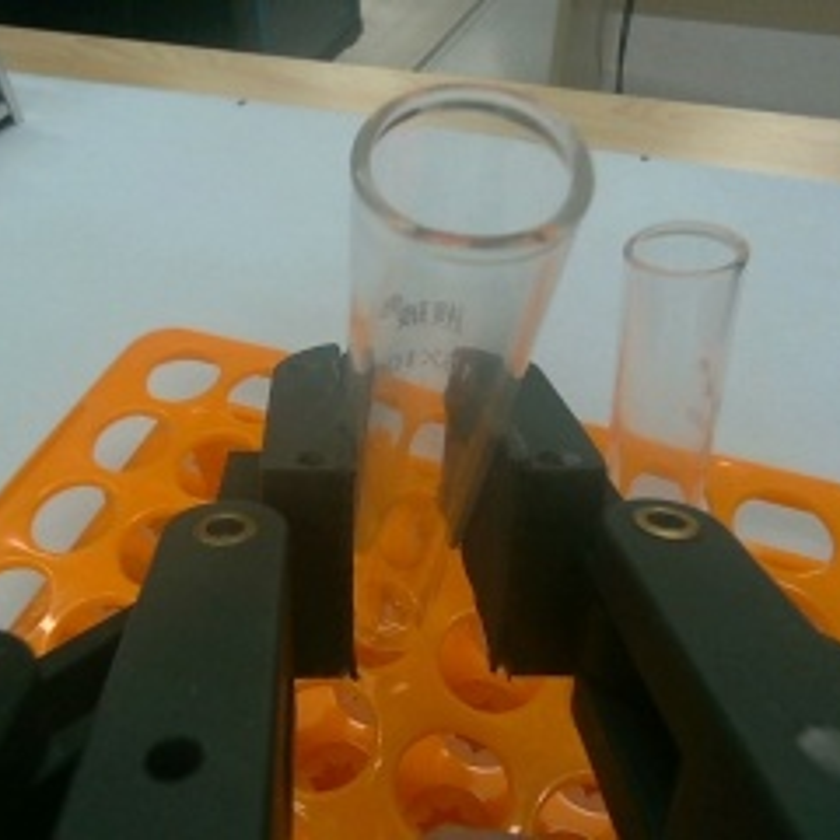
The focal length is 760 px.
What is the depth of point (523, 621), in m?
0.083
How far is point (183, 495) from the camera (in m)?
0.160
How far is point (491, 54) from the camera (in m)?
2.091
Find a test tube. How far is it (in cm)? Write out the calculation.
Location: (684, 253)
Edge pixels: (622, 352), (722, 368)
Size in pixels = √((722 − 622)² + (368 − 352)²) = 101 px
True size ≈ 1.4 cm
Distance = focal length × true size ÷ size in pixels = 760 × 1.4 ÷ 101 = 10.5 cm
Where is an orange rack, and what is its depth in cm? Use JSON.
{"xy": [435, 743], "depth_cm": 12.2}
